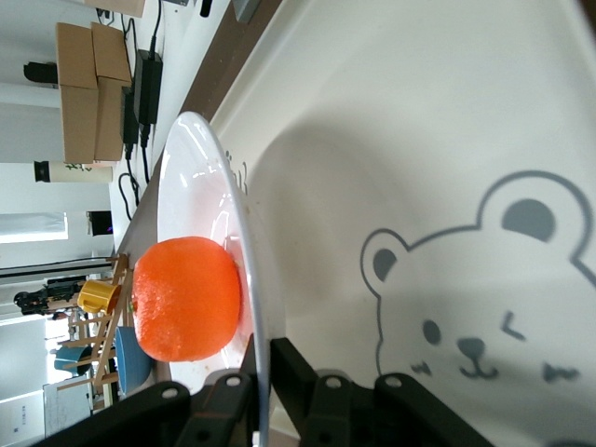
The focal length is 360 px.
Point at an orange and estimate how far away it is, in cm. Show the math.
Position in the image: (184, 278)
Endpoints: (181, 237), (192, 359)
Apparent size = sqrt((192 - 181)**2 + (359 - 237)**2) = 122 px
Actual size ~ 7.0 cm
Depth = focal length * actual size / apparent size = 360 * 7.0 / 122 = 20.7 cm
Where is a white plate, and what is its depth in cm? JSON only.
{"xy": [201, 202], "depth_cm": 24.3}
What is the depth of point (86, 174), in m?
1.107
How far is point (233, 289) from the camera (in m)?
0.211
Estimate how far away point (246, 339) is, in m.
0.210
